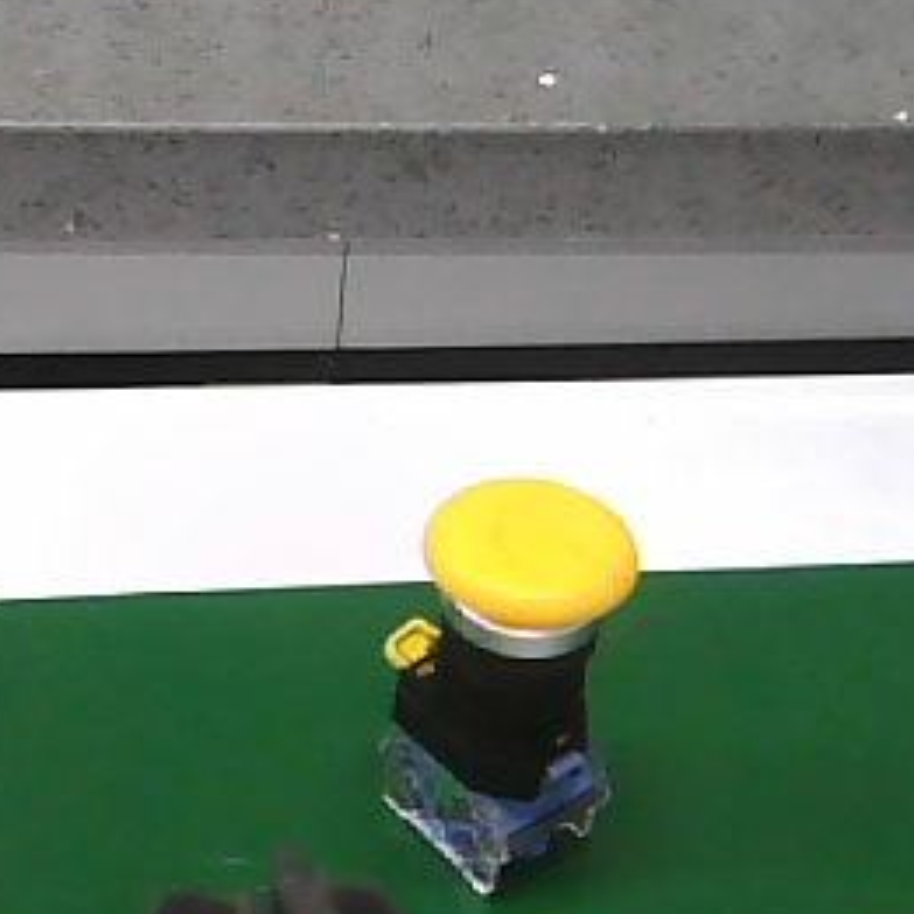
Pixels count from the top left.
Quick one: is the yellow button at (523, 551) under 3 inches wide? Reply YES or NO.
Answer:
YES
